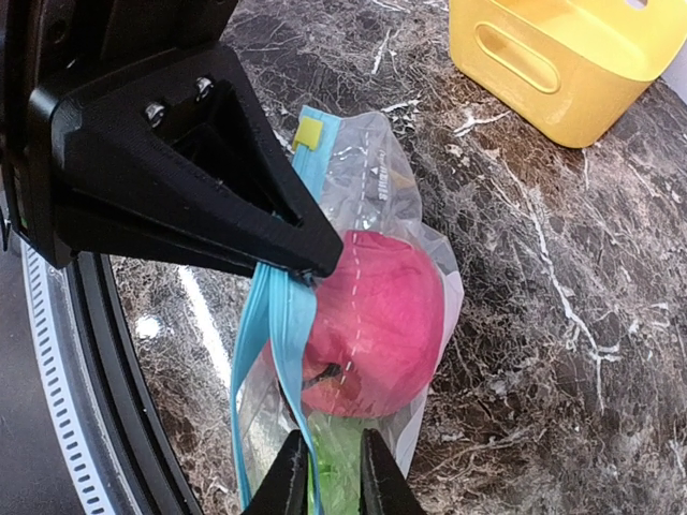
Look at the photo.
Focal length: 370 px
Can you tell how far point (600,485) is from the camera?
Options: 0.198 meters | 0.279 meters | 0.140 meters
0.198 meters
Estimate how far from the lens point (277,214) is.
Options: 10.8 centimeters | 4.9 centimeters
10.8 centimeters
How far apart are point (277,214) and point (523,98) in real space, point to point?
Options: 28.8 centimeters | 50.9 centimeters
28.8 centimeters
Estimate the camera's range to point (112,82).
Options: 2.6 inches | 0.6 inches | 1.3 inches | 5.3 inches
2.6 inches
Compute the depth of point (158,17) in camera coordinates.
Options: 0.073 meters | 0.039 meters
0.073 meters
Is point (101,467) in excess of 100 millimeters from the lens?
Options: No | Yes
Yes
